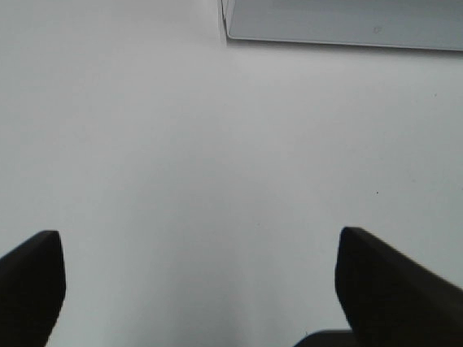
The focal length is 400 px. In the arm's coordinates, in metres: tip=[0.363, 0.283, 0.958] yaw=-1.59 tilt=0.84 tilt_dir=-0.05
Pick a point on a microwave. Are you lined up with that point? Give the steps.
Microwave: at (342, 8)
Going straight down, the gripper lands at: (181, 321)
Error right in the picture ≈ 0.155 m
Error up in the picture ≈ 0.299 m
Picture right, in the arm's axes = (cos(yaw), sin(yaw)) = (cos(-1.59), sin(-1.59)) = (-0.019, -1.000)
Picture up, in the arm's axes = (-sin(yaw), cos(yaw)) = (1.000, -0.019)
Move = error right × picture right + error up × picture up = 0.155 × (-0.019, -1.000) + 0.299 × (1.000, -0.019) = (0.296, -0.161) m
Target = tip + move = (0.363, 0.283) + (0.296, -0.161) = (0.659, 0.122) m
Distance to move = √(0.296² + (-0.161)²) = 0.337 m
Lined up (within 0.02 m)? 0.337 ≥ 0.02, so no
